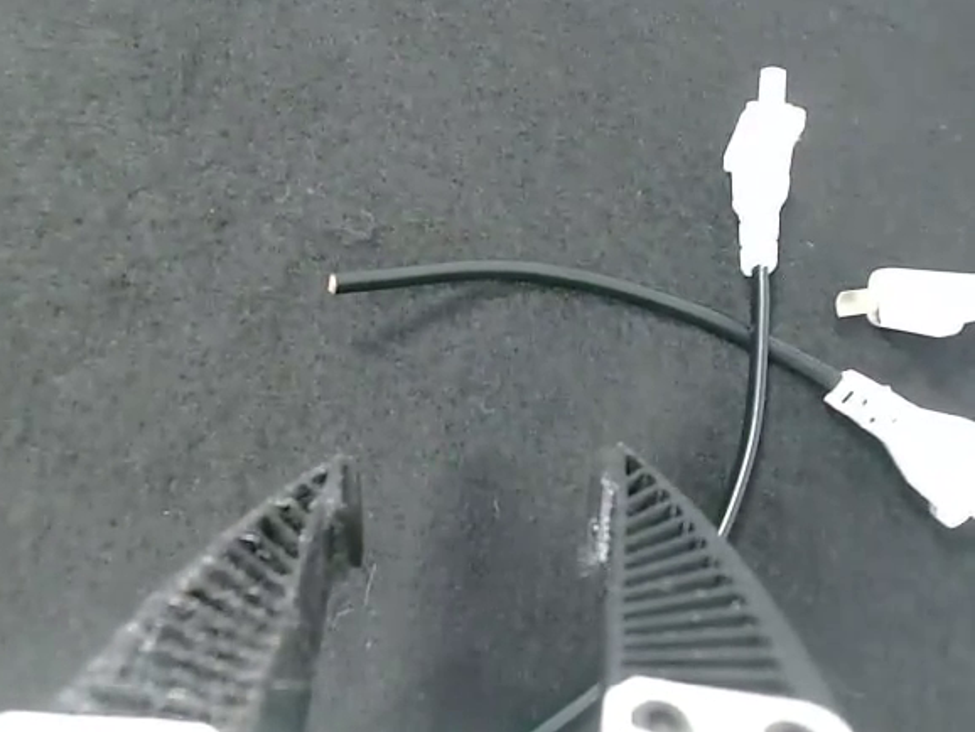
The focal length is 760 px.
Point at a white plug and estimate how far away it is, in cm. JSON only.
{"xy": [770, 125], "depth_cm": 19.3}
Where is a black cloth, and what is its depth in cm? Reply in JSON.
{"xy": [140, 167], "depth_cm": 18.9}
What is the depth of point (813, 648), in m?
0.171
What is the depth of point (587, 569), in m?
0.171
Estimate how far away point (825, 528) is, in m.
0.180
